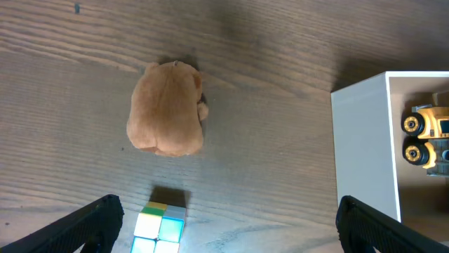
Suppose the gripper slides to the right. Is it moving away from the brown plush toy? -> Yes
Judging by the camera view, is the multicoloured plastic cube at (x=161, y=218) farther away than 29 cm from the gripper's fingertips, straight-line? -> No
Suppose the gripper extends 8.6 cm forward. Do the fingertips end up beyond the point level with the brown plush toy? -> No
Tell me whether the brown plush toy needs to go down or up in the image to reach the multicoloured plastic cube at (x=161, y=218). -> Down
